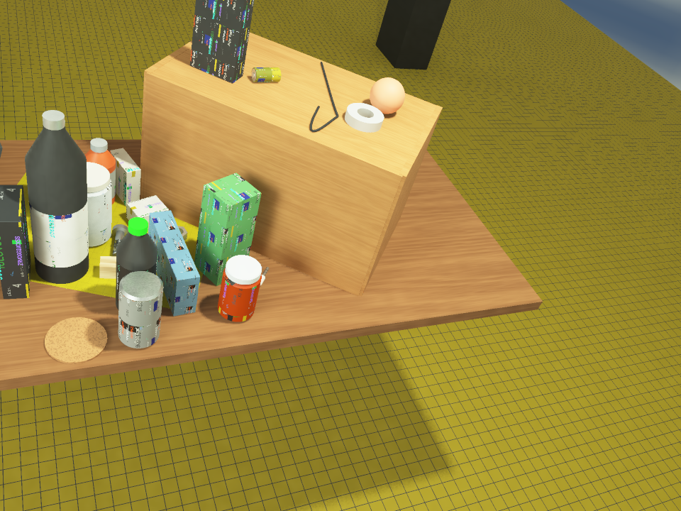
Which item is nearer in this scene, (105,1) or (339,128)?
(339,128)

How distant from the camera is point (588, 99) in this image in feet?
14.797

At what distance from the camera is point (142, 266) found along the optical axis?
3.403 feet

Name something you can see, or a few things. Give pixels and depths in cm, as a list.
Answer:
- box (174, 263): 109.8 cm
- bolt (118, 235): 121.3 cm

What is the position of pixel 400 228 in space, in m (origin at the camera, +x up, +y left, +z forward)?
(0.062, -0.137, 1.477)

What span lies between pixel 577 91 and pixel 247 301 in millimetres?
4092

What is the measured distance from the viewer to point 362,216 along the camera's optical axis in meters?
1.164

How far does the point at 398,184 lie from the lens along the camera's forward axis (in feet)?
3.609

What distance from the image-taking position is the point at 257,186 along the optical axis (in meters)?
1.203

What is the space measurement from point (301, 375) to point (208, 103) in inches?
48.40

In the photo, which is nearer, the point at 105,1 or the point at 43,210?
the point at 43,210

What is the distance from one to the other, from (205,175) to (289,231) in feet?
0.625

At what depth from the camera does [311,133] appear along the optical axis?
44.16 inches

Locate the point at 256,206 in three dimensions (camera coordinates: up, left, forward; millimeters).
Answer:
(86, 149, 1146)

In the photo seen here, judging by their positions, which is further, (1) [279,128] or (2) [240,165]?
(2) [240,165]

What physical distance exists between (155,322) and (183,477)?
93.1 centimetres

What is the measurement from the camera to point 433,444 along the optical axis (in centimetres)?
208.3

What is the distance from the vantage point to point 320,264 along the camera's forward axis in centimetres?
126.3
